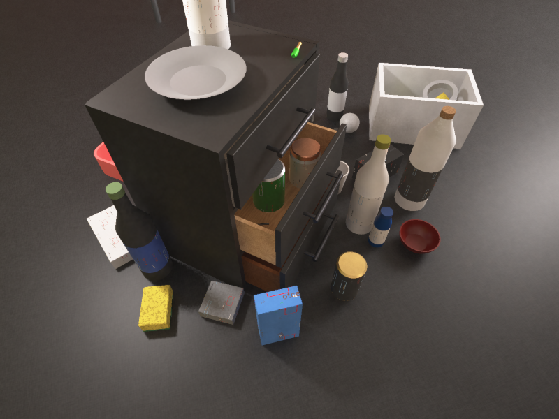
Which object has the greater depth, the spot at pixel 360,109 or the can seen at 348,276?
The spot at pixel 360,109
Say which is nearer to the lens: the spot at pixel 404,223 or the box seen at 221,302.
The box seen at 221,302
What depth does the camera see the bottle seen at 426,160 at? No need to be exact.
Approximately 864mm
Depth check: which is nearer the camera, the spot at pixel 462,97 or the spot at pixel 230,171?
The spot at pixel 230,171
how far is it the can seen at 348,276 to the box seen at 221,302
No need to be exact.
Approximately 294mm
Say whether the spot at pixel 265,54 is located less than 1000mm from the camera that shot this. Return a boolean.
True
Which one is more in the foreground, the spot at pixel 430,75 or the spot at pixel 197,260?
The spot at pixel 197,260
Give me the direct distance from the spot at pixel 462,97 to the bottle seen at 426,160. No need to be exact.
Approximately 468mm
